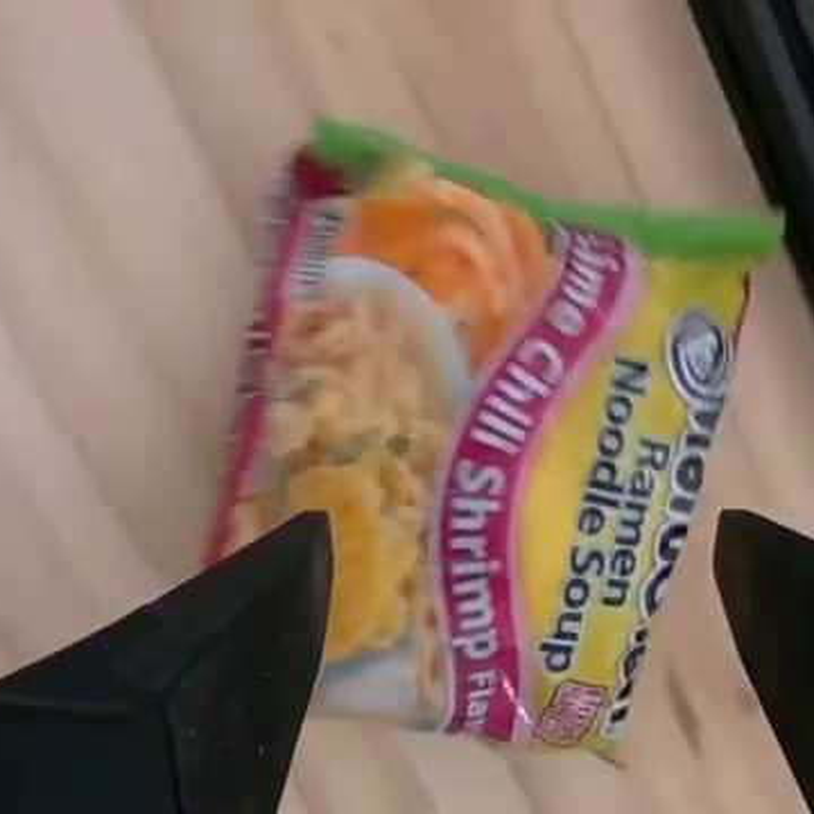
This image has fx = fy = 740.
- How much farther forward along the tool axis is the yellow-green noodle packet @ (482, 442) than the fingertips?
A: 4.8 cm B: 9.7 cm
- A
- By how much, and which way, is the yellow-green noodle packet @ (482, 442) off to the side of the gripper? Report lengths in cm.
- Left: 0.7 cm.
